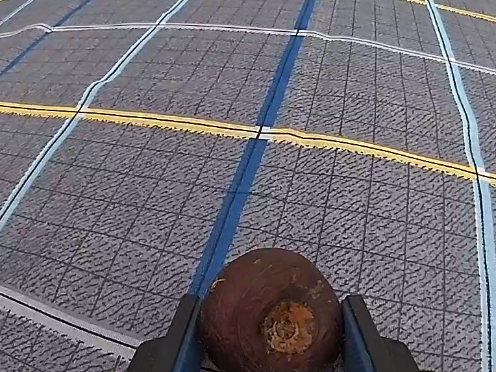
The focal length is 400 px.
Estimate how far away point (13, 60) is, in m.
0.251
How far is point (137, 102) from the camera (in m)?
0.203
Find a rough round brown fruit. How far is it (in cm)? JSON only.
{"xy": [269, 317], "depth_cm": 10.1}
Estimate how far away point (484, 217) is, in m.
0.152
